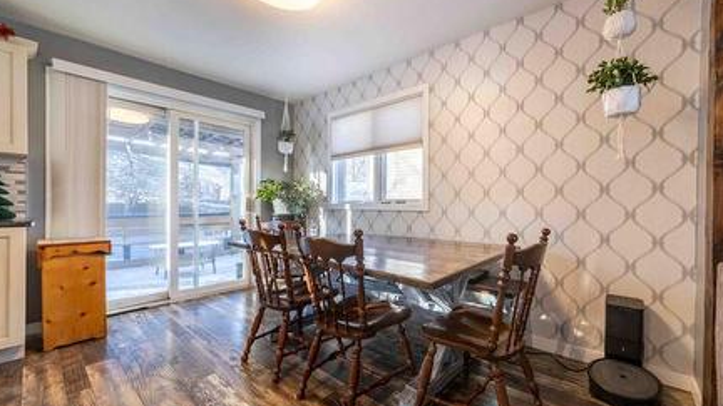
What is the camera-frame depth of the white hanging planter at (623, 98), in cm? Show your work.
Edges: (601, 100), (641, 100)
Physical span across the view ≈ 19.5 cm
Apparent span = 641 − 601 = 40 px
Focal length ≈ 300 px
Distance from the camera = focal length × physical span / apparent span = 300 × 19.5 / 40 = 146.2 cm
